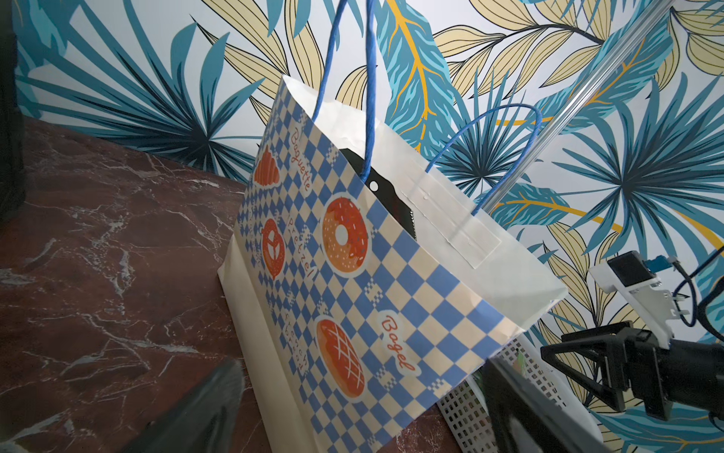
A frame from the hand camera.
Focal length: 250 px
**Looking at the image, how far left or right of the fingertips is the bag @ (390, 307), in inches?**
right 0.6 in

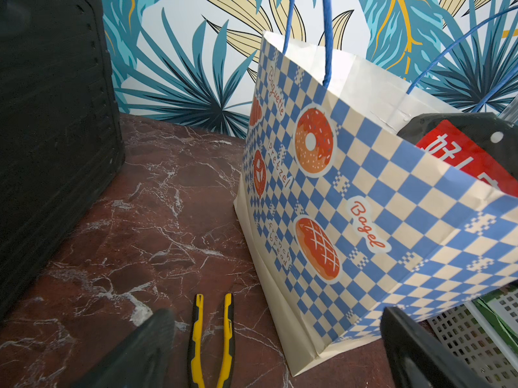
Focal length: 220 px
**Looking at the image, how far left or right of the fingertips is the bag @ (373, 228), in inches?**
right 2.3 in

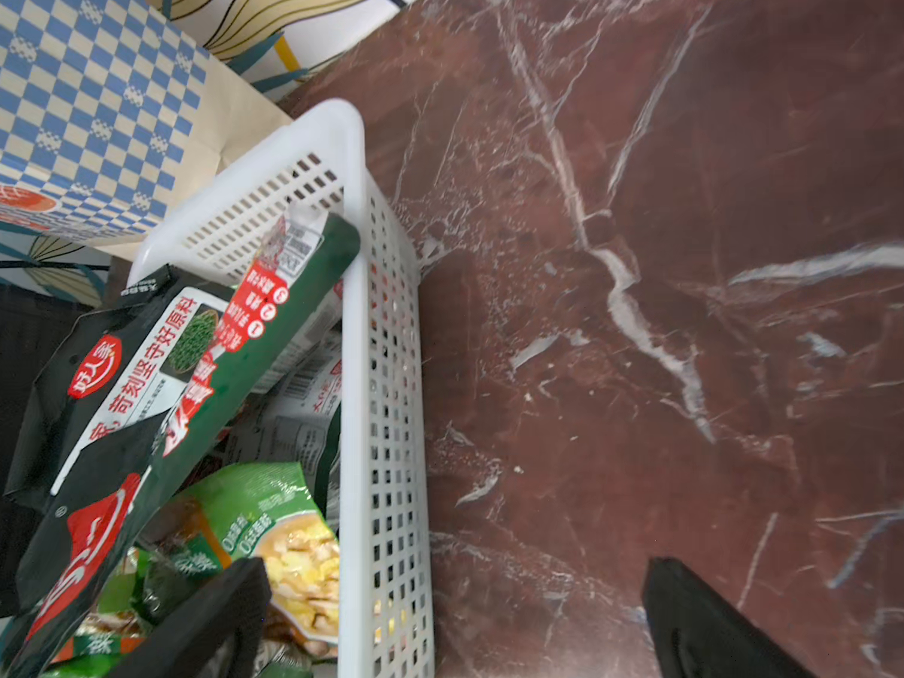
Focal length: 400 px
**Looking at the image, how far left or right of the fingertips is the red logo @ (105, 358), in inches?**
left 10.2 in

